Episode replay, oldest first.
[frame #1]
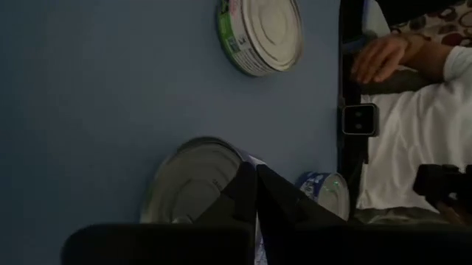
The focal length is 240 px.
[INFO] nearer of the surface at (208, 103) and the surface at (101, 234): surface at (101, 234)
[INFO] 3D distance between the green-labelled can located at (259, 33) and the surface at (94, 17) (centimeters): 11.6
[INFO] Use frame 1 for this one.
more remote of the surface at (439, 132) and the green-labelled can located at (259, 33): surface at (439, 132)
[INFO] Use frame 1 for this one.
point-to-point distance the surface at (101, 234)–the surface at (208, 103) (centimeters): 16.4
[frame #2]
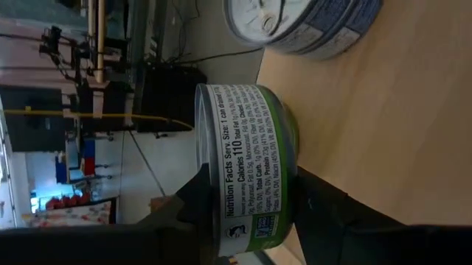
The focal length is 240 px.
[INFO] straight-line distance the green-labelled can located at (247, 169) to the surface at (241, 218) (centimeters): 1.9
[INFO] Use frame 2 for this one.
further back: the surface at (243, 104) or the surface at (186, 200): surface at (243, 104)
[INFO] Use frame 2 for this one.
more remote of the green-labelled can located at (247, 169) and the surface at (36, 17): surface at (36, 17)
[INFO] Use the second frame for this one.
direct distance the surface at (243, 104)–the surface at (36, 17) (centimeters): 421.5
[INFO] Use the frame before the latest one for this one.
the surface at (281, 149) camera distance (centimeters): 26.3
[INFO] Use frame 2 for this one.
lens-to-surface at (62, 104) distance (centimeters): 225.1
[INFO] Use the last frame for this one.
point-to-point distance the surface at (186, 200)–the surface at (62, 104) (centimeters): 275.0
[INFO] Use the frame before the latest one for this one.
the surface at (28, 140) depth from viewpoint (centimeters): 11.6
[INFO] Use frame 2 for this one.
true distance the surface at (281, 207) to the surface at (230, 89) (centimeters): 5.3
